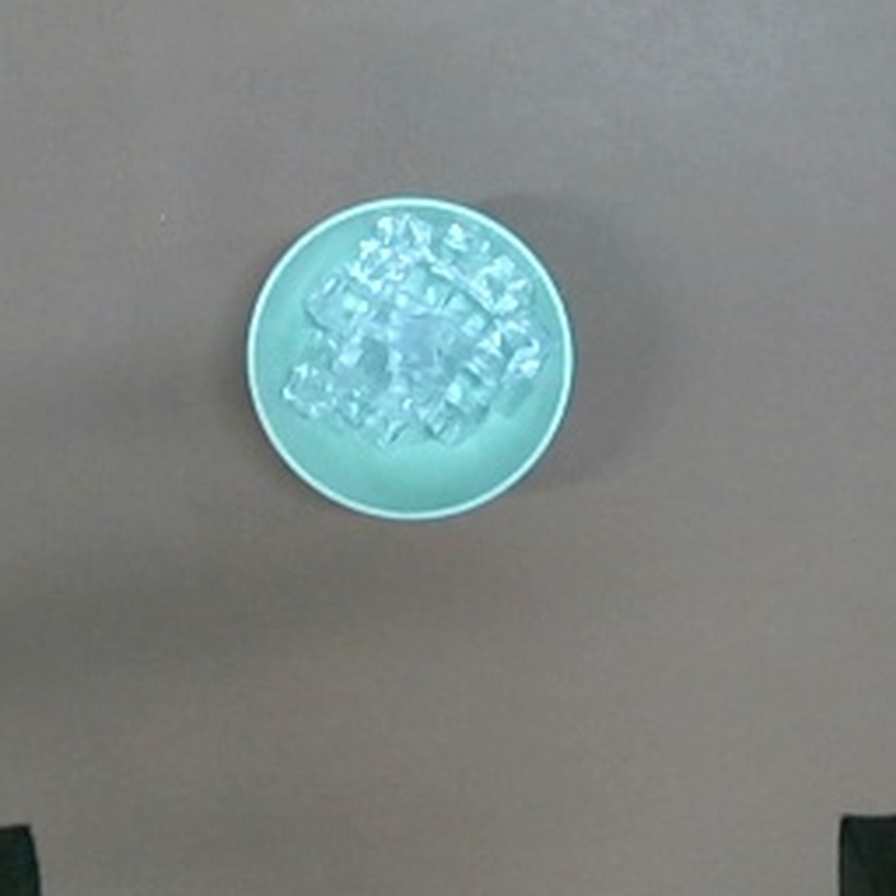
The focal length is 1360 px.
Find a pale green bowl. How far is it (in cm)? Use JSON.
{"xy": [407, 484], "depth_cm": 59.2}
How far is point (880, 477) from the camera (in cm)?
62.6
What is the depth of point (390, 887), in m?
0.652
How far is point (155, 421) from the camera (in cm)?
61.9
